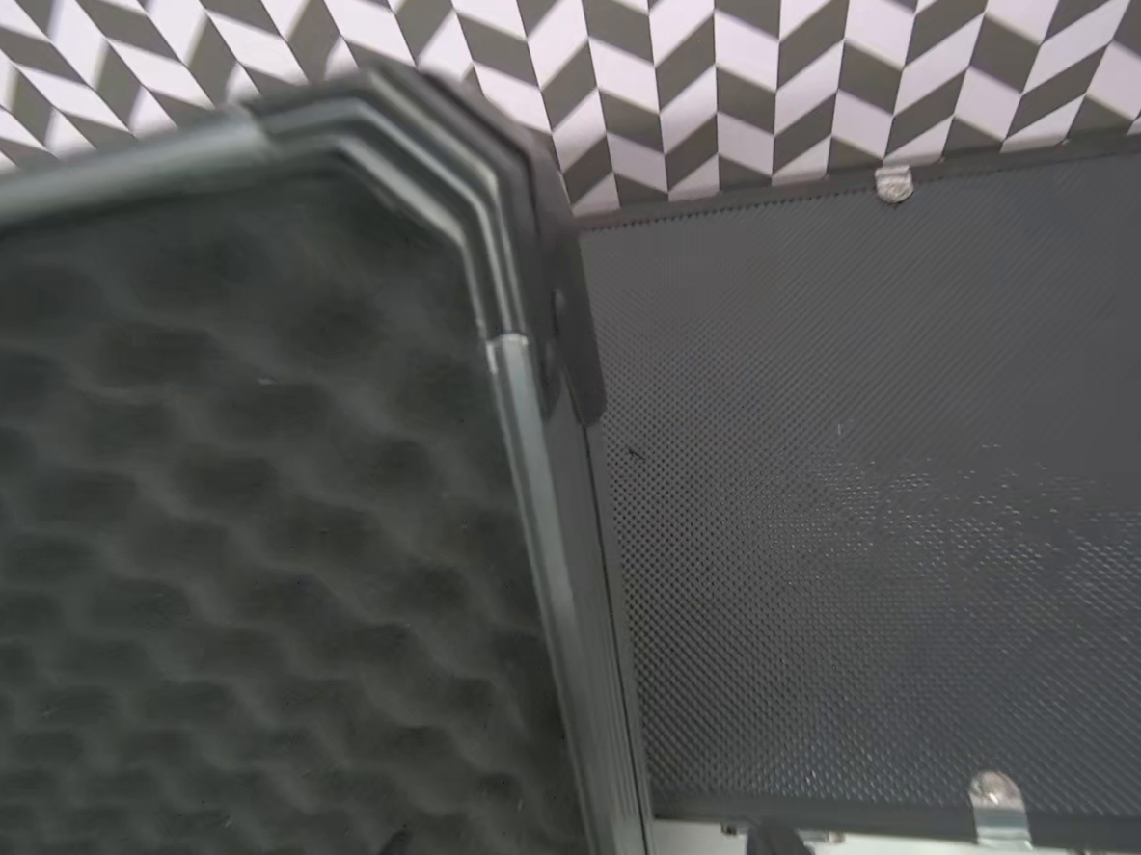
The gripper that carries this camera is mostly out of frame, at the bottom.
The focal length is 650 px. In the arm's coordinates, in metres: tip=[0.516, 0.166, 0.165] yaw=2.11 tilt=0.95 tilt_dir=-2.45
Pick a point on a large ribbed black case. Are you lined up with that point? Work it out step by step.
Large ribbed black case: at (96, 592)
Going straight down, the gripper lands at: (589, 839)
Error right in the picture ≈ -0.072 m
Error up in the picture ≈ 0.036 m
Picture right, in the arm's axes = (cos(yaw), sin(yaw)) = (cos(2.11), sin(2.11)) = (-0.513, 0.858)
Picture up, in the arm's axes = (-sin(yaw), cos(yaw)) = (-0.858, -0.513)
Move = error right · picture right + error up · picture up = -0.072 · (-0.513, 0.858) + 0.036 · (-0.858, -0.513) = (0.006, -0.080) m
Target = tip + move = (0.516, 0.166) + (0.006, -0.080) = (0.522, 0.086) m
Length of the move = √(0.006² + (-0.080)²) = 0.080 m
Lined up (within 0.02 m)? 0.080 ≥ 0.02, so no
